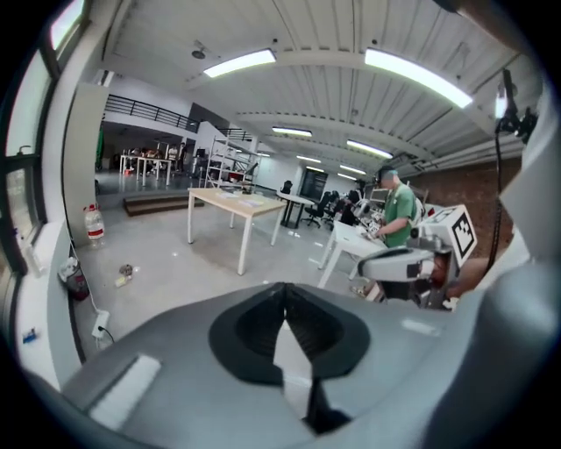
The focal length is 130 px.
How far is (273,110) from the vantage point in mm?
2858

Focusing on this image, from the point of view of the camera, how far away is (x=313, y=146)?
4740mm

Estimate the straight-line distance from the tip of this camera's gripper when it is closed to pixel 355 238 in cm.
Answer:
124.0

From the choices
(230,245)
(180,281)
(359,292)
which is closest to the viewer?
(180,281)

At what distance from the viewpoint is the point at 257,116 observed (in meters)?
3.178

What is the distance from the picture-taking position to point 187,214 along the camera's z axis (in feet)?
7.813

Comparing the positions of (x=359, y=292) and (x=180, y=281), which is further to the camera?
(x=359, y=292)

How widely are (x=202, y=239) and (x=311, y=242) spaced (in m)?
2.046

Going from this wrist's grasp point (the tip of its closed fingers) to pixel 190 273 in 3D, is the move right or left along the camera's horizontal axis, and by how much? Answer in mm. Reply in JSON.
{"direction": "left", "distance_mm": 942}

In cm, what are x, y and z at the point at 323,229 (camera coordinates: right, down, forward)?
(125.9, 29.3, 389.2)

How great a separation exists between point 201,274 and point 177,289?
287 millimetres

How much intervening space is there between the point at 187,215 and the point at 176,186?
6.122ft

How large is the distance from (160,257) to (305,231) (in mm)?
2852

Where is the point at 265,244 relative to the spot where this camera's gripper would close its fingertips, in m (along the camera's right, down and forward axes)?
(-0.290, 0.355, 2.049)

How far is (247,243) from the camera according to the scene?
125.7 centimetres

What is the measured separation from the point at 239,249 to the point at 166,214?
1762mm

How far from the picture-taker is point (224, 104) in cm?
279.4

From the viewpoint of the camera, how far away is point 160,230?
5.256ft

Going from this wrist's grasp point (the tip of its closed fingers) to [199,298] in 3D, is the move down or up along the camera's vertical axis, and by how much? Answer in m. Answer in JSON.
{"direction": "down", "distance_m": 0.621}

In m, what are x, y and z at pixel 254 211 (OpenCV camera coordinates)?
(-0.248, -0.071, 1.178)

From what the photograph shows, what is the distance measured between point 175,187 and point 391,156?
19.170ft

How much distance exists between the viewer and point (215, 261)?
1.424m

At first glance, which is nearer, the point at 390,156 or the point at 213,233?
the point at 213,233

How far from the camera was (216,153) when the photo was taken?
331.6 cm

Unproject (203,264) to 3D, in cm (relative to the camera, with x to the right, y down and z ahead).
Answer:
(-88.2, 50.6, 132.5)

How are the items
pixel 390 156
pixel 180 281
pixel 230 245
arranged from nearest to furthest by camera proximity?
pixel 180 281
pixel 230 245
pixel 390 156

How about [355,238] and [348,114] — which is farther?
[348,114]
